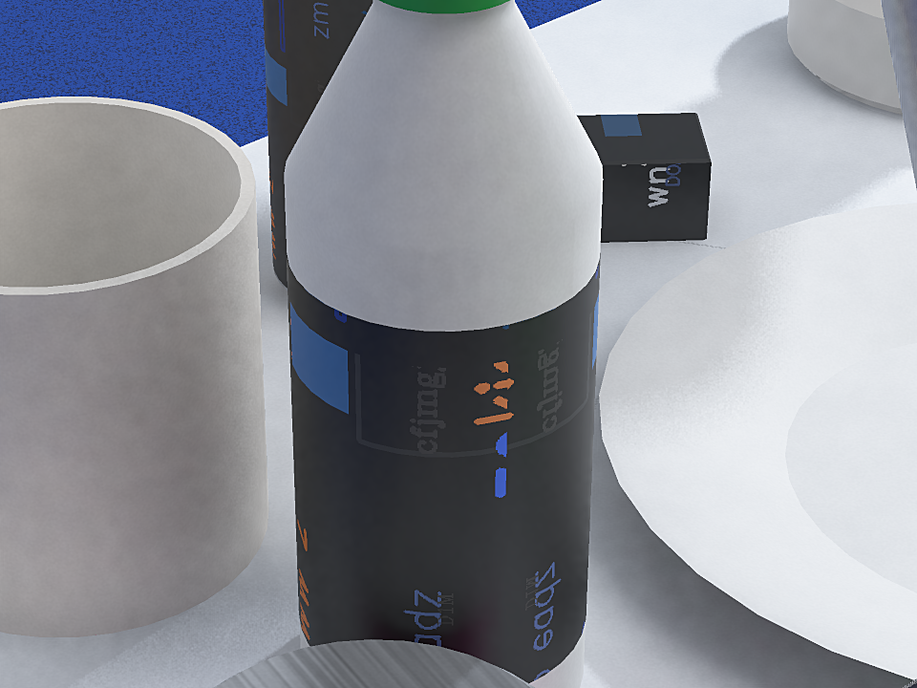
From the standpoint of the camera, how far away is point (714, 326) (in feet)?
2.149

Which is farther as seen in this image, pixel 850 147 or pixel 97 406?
pixel 850 147

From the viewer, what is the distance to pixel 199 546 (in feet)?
1.884

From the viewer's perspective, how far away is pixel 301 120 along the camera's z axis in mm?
653

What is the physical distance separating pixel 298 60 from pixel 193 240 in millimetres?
65

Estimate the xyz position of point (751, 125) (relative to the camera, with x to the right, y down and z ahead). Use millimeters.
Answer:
(86, -64, 775)

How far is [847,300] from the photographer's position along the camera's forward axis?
2.206ft

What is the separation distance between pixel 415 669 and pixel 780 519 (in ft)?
0.402

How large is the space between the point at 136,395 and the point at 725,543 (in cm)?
13.4

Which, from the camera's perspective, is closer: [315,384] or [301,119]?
[315,384]

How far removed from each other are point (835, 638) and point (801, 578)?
28mm

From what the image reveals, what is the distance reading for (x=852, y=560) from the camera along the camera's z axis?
23.20 inches

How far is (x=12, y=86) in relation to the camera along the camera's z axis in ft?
8.558

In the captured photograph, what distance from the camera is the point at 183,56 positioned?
8.748ft

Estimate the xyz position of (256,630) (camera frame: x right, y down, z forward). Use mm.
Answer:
(-44, 63, 575)

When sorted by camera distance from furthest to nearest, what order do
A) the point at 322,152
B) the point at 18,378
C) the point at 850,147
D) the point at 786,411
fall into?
the point at 850,147
the point at 786,411
the point at 18,378
the point at 322,152

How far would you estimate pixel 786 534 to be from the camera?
59.1 centimetres

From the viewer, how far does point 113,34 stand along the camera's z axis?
2.708 m

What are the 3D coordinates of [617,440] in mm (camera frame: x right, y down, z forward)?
(37, 22, 605)

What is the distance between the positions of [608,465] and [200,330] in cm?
12.4

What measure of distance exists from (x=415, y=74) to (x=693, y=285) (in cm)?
20.6

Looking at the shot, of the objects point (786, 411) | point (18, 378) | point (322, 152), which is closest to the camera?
point (322, 152)
